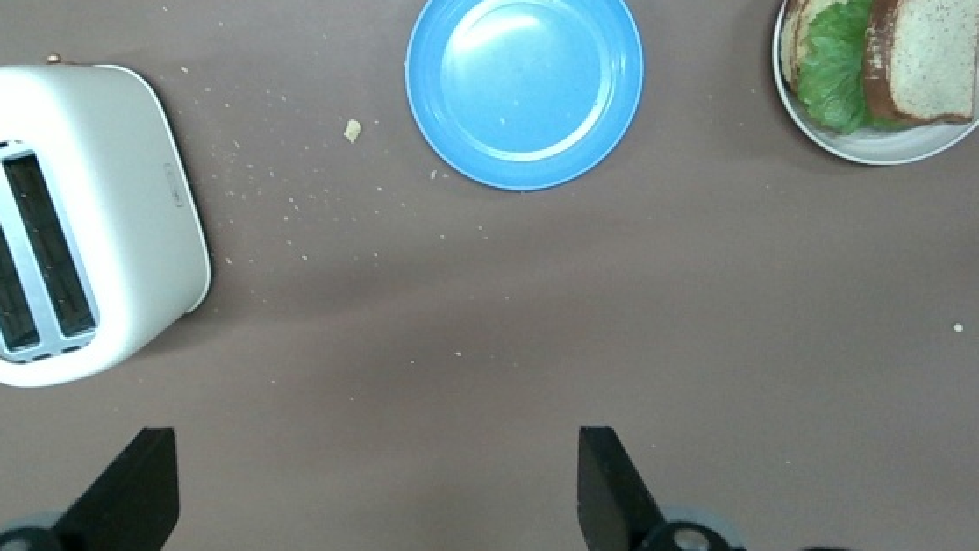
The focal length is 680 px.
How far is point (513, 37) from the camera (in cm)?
58.1
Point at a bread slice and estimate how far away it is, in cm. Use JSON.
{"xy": [921, 35], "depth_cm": 46.5}
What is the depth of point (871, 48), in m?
0.482
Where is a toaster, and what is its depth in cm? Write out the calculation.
Location: (53, 204)
Opposite edges: (5, 66), (109, 365)
Size in pixels = sqrt((109 - 5)^2 + (365 - 66)^2) = 317 px
Physical size: about 21.2 cm
Depth = focal length * physical size / size in pixels = 680 * 21.2 / 317 = 45.5 cm
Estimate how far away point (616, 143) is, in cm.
58.0
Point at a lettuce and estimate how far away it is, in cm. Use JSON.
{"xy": [828, 88], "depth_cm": 53.2}
